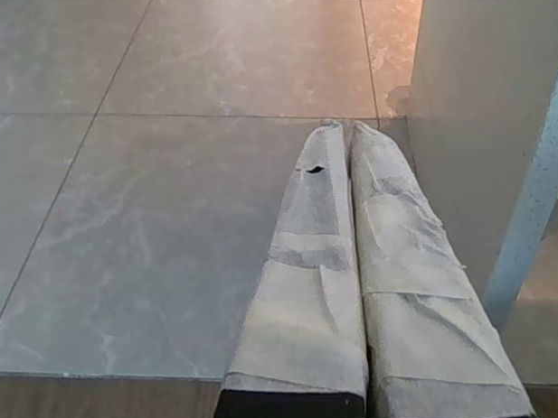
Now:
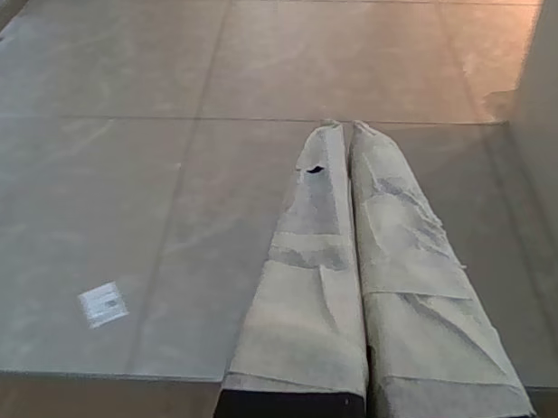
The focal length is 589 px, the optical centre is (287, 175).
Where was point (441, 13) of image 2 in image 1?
[362, 8]
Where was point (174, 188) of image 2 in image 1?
[59, 184]
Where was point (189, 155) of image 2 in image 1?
[80, 151]
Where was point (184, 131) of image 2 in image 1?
[81, 127]
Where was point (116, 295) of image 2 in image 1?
out of view
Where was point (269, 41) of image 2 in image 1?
[184, 36]
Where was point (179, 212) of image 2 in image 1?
[59, 208]
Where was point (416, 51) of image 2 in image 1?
[329, 45]
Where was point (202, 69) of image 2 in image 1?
[111, 64]
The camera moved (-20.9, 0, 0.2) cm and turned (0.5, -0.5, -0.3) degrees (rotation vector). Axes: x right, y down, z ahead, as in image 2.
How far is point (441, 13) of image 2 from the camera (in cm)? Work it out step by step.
In image 1: (362, 8)
Lens distortion: small
Corrected for the turn = (362, 8) rotated by (-0.5, 0.5, 0.3) degrees = (368, 14)
Shift in x = 368 − 441 = -73 px
Pixels from centre = 368 − 287 = 81 px
Depth = (focal length × move right − pixels from centre × move ahead) ÷ shift = (589 × (-20.9) − 81 × 0.2) ÷ (-73) = (-12310.1 − 16.2) ÷ (-73) = -12326.3 ÷ (-73) = 168.9 cm
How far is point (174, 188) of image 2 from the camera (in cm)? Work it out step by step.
In image 1: (59, 184)
Lens distortion: small
Corrected for the turn = (59, 184) rotated by (-0.5, 0.5, 0.3) degrees = (65, 188)
Shift in x = 65 − 174 = -109 px
Pixels from centre = 65 − 287 = -222 px
Depth = (focal length × move right − pixels from centre × move ahead) ÷ shift = (589 × (-20.9) − (-222) × 0.2) ÷ (-109) = (-12310.1 − (-44.4)) ÷ (-109) = -12265.7 ÷ (-109) = 112.5 cm
